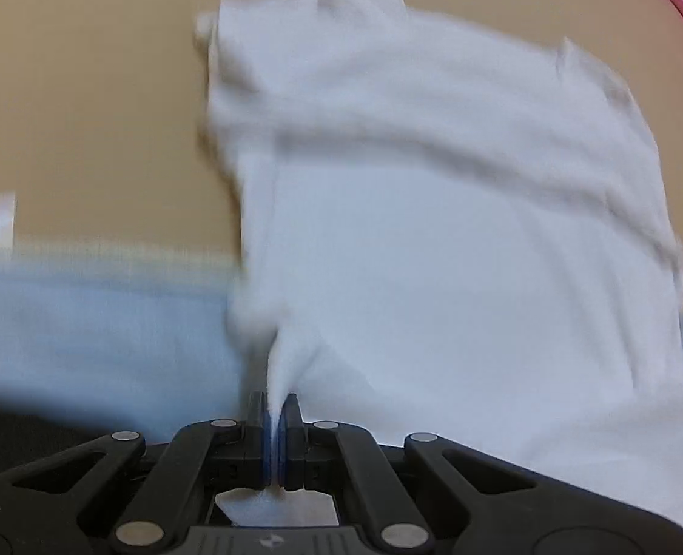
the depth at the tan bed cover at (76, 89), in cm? Approximately 31cm.
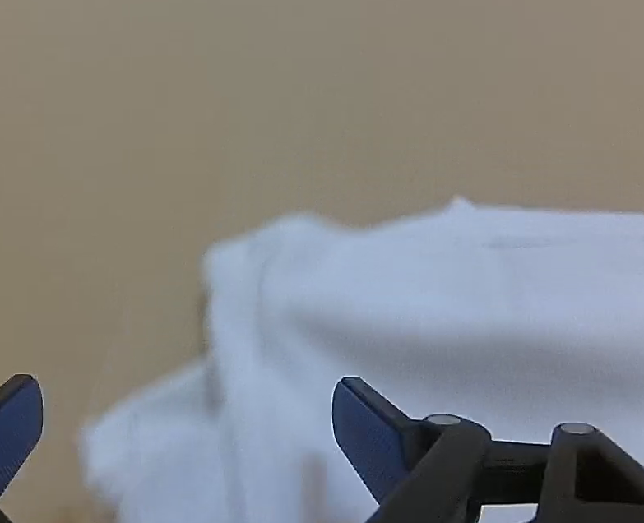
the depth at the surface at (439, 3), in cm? Approximately 40cm.
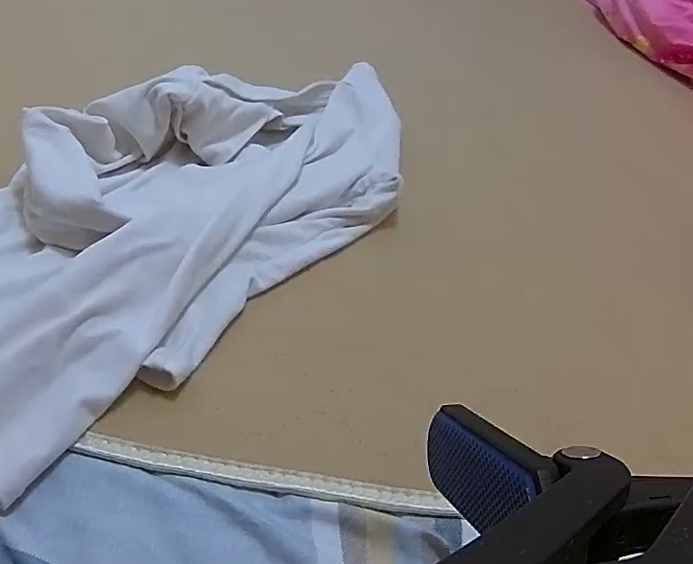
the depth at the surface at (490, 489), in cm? Approximately 11cm.
